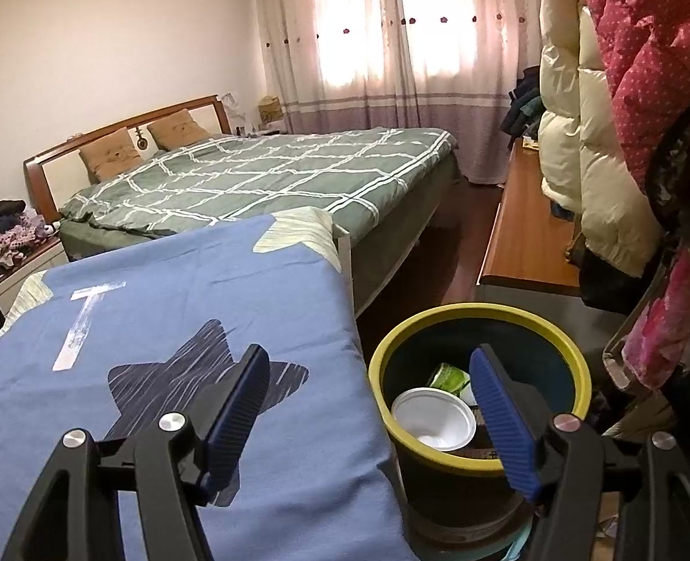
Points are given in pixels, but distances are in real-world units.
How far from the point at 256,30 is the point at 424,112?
2.09 metres

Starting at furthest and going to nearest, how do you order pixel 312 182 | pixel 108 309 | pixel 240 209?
pixel 312 182
pixel 240 209
pixel 108 309

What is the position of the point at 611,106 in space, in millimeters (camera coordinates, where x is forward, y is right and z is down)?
(257, 268, -174)

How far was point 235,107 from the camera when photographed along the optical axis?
3.15 m

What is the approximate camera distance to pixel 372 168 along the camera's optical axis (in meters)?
1.48

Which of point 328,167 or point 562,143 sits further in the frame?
point 328,167

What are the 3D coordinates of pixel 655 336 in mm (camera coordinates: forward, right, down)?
(236, 283, 57)

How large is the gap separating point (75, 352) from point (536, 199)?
120.9 centimetres

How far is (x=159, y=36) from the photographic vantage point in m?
2.23

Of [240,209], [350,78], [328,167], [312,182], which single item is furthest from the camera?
[350,78]

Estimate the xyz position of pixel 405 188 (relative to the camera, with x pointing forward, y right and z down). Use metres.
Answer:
(1.370, 0.236, -0.363)

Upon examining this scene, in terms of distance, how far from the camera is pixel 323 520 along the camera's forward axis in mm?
190

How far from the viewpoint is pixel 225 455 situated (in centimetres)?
7.6

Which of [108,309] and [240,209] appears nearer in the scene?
[108,309]

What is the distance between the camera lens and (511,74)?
7.428 ft

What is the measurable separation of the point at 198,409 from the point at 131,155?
2.73m

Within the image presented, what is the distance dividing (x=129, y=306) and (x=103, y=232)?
1.38 meters

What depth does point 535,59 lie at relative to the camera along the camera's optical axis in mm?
2193

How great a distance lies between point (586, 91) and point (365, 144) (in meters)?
1.81

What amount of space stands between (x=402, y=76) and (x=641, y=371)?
10.054 ft

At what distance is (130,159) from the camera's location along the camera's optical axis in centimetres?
214.6

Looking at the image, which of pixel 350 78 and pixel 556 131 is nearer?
pixel 556 131

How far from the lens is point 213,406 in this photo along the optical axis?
84 mm
